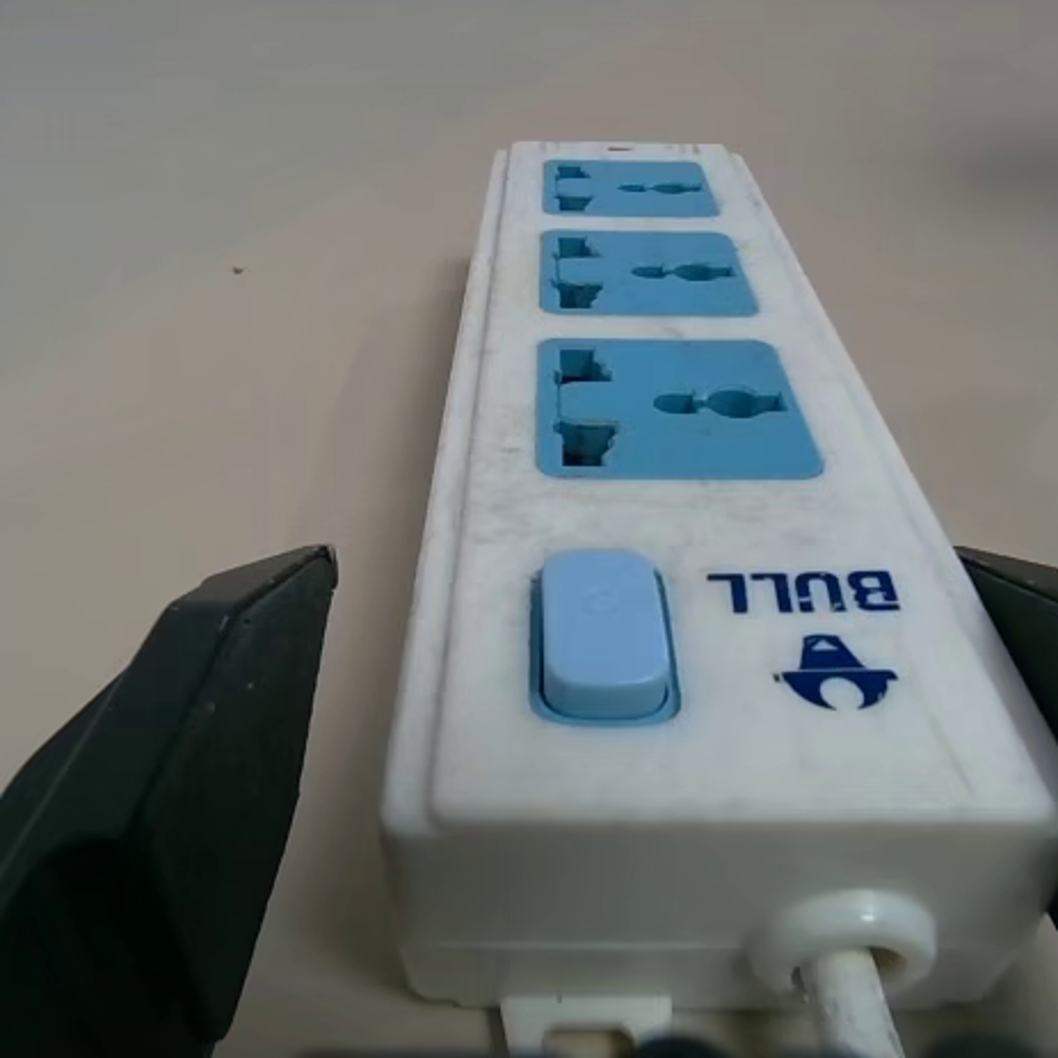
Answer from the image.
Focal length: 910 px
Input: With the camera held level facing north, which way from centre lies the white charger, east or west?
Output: East
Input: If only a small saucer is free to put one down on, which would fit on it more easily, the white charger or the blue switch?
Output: The blue switch
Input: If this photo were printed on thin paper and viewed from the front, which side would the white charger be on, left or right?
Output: Right
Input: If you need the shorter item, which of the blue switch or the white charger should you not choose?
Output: The white charger
